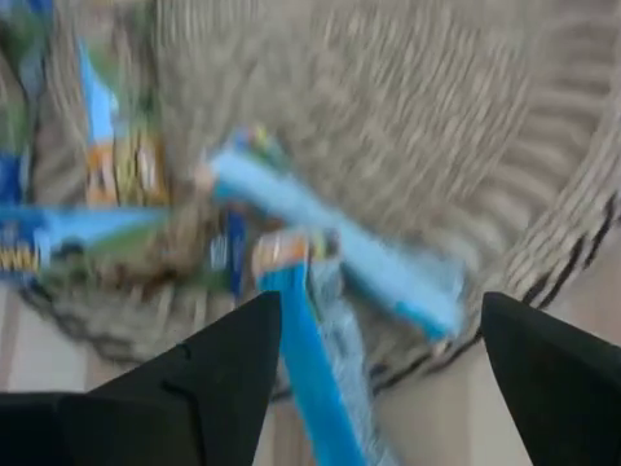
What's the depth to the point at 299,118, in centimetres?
It's 20.7 centimetres away.
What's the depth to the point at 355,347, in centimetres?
It's 17.2 centimetres away.
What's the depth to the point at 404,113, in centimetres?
It's 20.1 centimetres away.
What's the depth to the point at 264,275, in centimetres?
It's 17.8 centimetres away.
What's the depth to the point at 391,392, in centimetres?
It's 18.6 centimetres away.
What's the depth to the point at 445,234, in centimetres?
It's 18.8 centimetres away.
